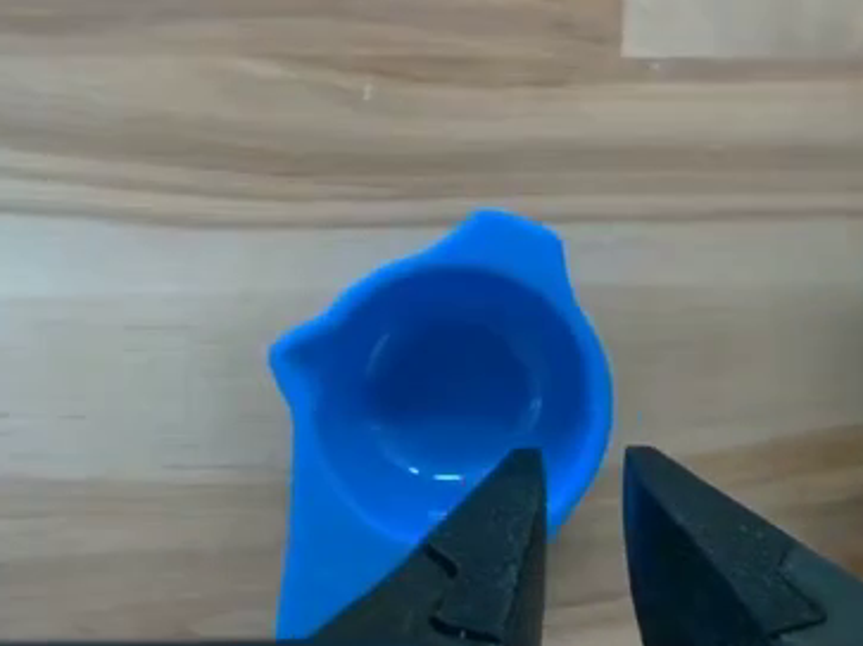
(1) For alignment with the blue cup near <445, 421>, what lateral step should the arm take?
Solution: In the left-right direction, the blue cup near <445, 421> is displaced from the claw by 2.4 cm to the left.
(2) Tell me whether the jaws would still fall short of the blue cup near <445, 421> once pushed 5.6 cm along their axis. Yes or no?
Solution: no
